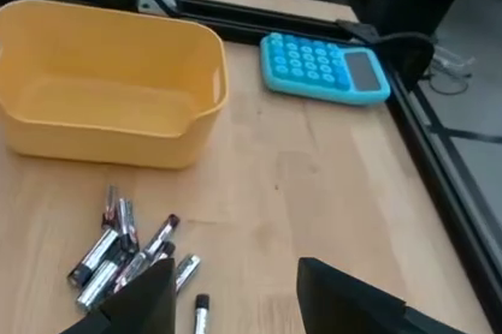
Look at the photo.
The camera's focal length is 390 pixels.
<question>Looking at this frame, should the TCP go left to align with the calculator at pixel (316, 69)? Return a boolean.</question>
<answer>false</answer>
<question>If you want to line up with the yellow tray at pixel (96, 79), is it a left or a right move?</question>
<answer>Left, that's it.</answer>
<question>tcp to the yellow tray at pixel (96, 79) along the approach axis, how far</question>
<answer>13.6 in from the fingertips.</answer>
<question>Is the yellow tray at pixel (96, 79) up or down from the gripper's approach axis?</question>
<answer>Move the gripper up.</answer>
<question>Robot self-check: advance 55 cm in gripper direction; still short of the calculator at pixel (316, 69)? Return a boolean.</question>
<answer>false</answer>
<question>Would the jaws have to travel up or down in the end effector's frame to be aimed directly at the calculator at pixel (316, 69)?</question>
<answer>It's up in the gripper's frame.</answer>
